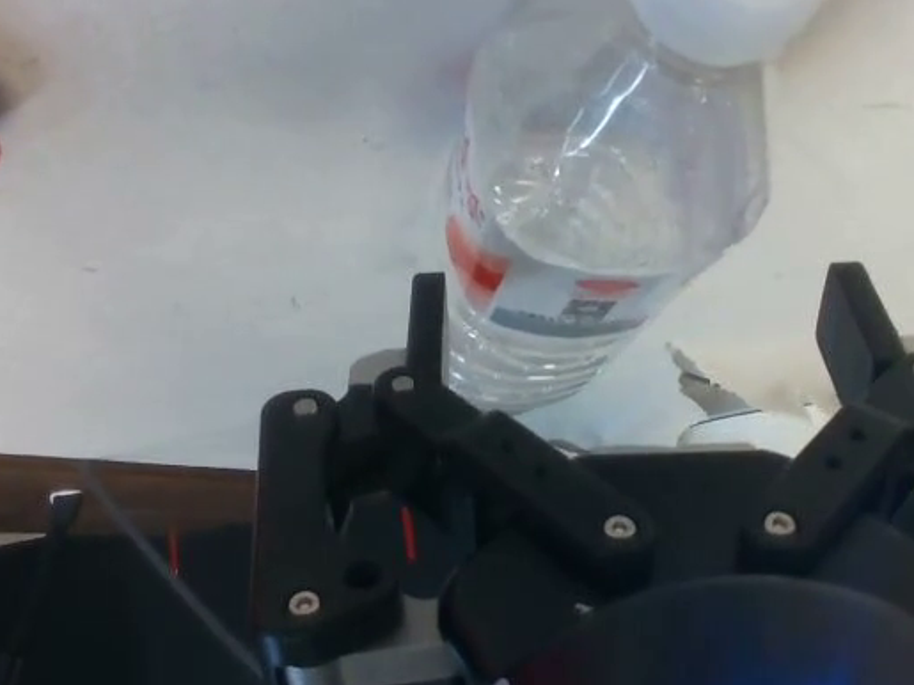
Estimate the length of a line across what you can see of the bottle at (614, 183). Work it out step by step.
Real size: about 6.6 cm
Endpoints: (461, 140), (754, 223)
Size in pixels = sqrt((754 - 461)^2 + (223 - 140)^2) = 305 px
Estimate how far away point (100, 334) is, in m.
0.435
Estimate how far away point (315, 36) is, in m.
0.240
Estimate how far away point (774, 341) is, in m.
0.588
